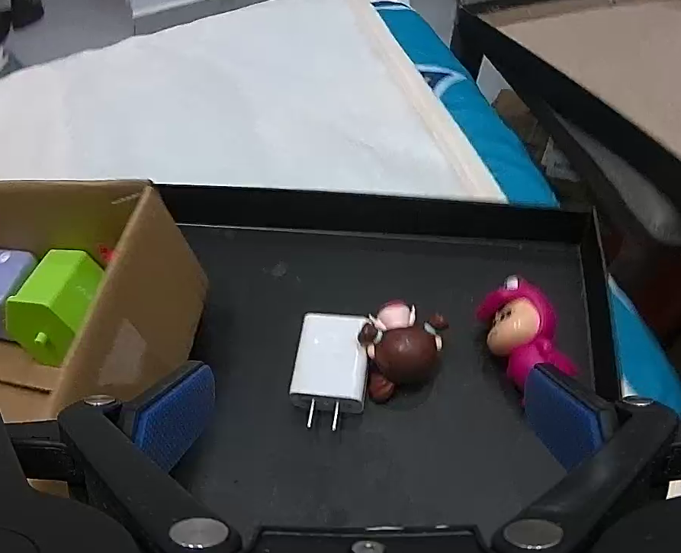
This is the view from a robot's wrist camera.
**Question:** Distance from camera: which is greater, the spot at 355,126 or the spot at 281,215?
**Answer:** The spot at 355,126 lies farther out.

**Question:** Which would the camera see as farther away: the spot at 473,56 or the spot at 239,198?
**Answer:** Farther: the spot at 473,56

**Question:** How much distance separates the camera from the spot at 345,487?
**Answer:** I'd say 25.7 cm.

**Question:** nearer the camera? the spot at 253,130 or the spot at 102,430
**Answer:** Looks like the spot at 102,430.

